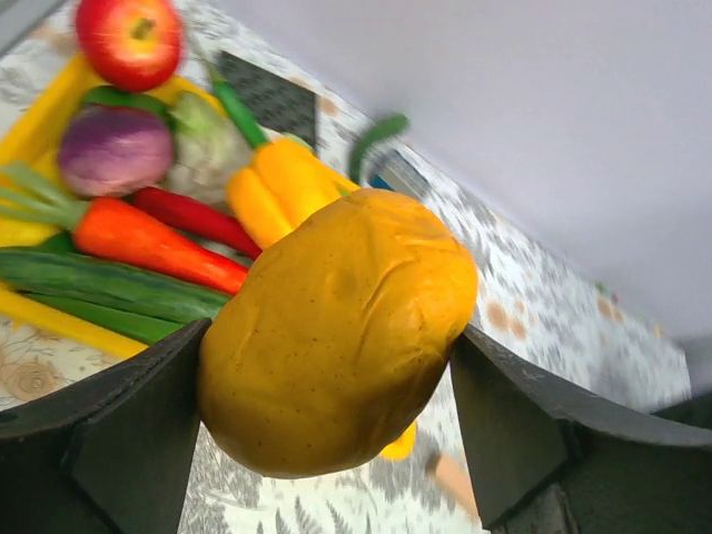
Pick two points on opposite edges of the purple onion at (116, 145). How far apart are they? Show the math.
Real span ≈ 5.5 cm
Edge pixels: (116, 108), (116, 196)
Apparent span = 196 - 108 = 88 px
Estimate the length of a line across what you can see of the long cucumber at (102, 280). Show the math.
Real span ≈ 2.6 cm
Edge pixels: (98, 304), (106, 261)
Apparent span = √((106 - 98)² + (304 - 261)²) = 44 px
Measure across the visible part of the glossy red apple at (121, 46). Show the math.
Real span ≈ 6.9 cm
Edge pixels: (80, 46), (181, 46)
Apparent span = 181 - 80 = 101 px
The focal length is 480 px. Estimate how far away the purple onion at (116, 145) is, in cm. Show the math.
Distance from the camera = focal length · real span / apparent span = 480 · 5.5 / 88 = 30.0 cm
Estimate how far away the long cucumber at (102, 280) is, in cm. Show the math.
Distance from the camera = focal length · real span / apparent span = 480 · 2.6 / 44 = 28.4 cm
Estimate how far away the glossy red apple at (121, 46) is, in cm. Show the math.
Distance from the camera = focal length · real span / apparent span = 480 · 6.9 / 101 = 32.8 cm
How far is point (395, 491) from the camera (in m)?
0.448
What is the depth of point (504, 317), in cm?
64.2
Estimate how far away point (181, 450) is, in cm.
11.9
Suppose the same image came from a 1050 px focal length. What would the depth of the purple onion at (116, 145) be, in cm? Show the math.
Distance from the camera = focal length · real span / apparent span = 1050 · 5.5 / 88 = 65.6 cm
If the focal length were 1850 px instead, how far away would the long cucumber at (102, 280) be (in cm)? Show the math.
Distance from the camera = focal length · real span / apparent span = 1850 · 2.6 / 44 = 109.3 cm
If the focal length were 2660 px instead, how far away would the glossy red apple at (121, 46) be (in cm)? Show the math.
Distance from the camera = focal length · real span / apparent span = 2660 · 6.9 / 101 = 181.7 cm
